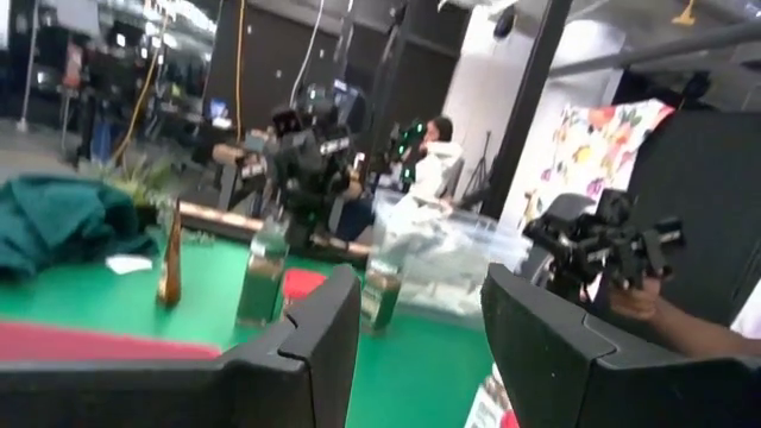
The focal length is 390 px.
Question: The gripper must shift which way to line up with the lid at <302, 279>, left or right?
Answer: left

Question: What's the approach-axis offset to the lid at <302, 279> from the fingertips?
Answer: 31.1 centimeters

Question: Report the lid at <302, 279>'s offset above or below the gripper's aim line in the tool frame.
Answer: down by 17.1 centimeters

